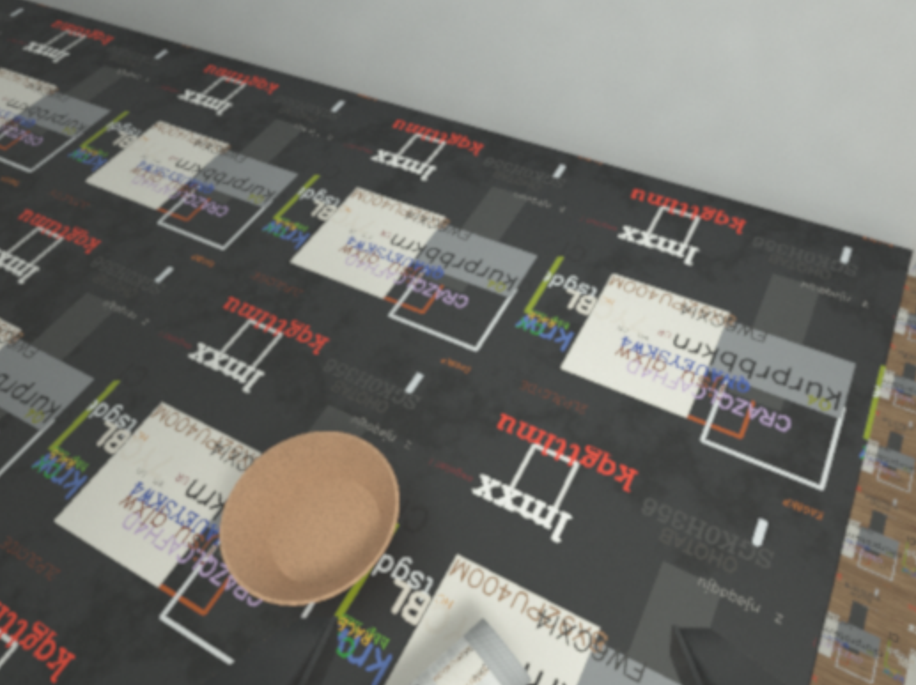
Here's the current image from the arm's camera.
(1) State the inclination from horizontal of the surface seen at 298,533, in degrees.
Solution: About 0 deg.
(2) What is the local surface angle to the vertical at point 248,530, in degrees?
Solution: About 28 deg.
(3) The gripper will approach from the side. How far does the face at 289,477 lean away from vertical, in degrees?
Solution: About 28 deg.
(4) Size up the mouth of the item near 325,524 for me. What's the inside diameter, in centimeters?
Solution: About 11 cm.
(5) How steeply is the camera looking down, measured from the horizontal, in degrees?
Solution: About 54 deg.
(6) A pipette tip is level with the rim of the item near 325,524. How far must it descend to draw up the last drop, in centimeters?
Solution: About 3 cm.
